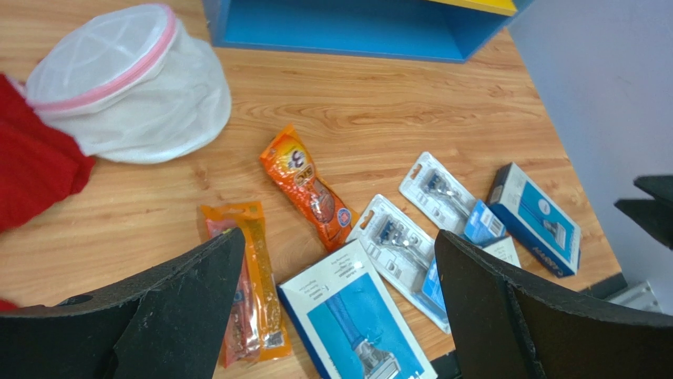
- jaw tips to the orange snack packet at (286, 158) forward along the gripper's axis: 21.2cm
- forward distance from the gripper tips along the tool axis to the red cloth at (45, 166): 13.9cm
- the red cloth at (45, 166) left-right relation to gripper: left
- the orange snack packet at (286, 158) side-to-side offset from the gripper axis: 6.7cm left
